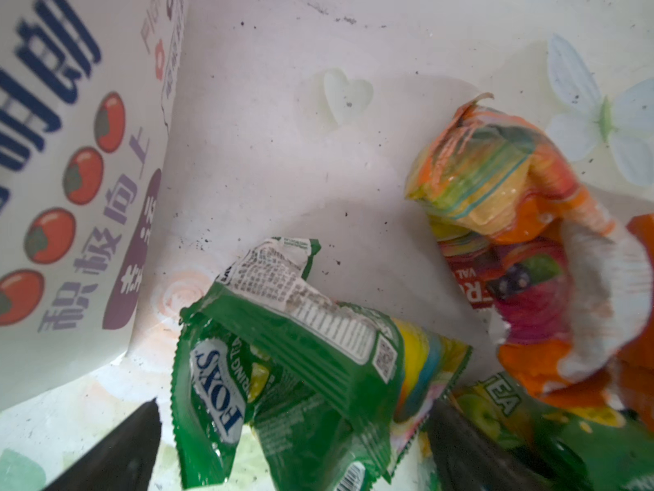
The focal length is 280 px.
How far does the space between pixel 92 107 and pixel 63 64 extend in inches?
0.45

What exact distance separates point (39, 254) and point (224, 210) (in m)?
0.101

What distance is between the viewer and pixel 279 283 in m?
0.098

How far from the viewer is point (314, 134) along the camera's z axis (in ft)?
0.582

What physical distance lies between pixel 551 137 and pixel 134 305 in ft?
0.919

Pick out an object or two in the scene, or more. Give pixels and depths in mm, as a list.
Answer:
- orange-and-pink packet (505,221): 115 mm

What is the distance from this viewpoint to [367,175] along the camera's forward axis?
0.597 feet

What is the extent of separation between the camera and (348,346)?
89mm

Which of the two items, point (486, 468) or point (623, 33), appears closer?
point (486, 468)

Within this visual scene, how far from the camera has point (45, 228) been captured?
0.205 ft

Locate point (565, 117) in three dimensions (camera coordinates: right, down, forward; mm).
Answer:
(163, -83, 217)

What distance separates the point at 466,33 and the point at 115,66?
0.729 ft

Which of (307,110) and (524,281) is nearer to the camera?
(524,281)

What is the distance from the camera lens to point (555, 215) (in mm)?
114

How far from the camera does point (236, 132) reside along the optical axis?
16.7 centimetres

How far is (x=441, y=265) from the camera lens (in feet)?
0.612

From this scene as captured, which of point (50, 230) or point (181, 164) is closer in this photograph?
point (50, 230)

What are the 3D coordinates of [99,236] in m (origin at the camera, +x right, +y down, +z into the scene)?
(-0.076, -0.003, 0.083)
